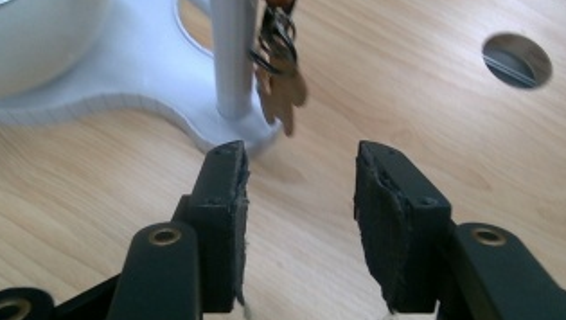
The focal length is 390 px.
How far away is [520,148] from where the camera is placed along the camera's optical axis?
0.805ft

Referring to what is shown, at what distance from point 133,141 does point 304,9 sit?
0.149m

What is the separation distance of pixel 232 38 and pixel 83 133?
115mm

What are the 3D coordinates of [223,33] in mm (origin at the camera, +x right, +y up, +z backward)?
(-25, 53, -162)

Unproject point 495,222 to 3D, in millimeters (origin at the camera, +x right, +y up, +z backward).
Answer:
(119, -35, -224)

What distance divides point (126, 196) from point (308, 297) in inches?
4.29

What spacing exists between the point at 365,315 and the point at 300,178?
7.8cm

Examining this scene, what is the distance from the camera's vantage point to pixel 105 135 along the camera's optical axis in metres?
0.221

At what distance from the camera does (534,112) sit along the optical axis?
0.258m

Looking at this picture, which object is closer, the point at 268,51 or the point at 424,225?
the point at 424,225

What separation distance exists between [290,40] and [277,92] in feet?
0.100

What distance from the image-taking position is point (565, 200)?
0.768ft

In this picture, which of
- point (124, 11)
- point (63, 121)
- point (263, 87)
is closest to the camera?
point (263, 87)

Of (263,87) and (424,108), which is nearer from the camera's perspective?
(263,87)

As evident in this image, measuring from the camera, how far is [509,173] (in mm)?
238

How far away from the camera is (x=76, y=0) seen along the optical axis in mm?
173

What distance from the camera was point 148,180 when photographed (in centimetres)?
21.3

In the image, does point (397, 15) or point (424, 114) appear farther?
point (397, 15)

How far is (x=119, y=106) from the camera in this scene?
22.7cm

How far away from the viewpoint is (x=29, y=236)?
195 mm

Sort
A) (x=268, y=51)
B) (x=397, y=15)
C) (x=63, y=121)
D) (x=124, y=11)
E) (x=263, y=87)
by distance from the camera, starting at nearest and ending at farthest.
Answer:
(x=268, y=51) → (x=263, y=87) → (x=63, y=121) → (x=124, y=11) → (x=397, y=15)

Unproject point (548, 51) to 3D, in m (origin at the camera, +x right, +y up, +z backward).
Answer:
(0.190, 0.078, -0.282)

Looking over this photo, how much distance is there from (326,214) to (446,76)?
0.427ft
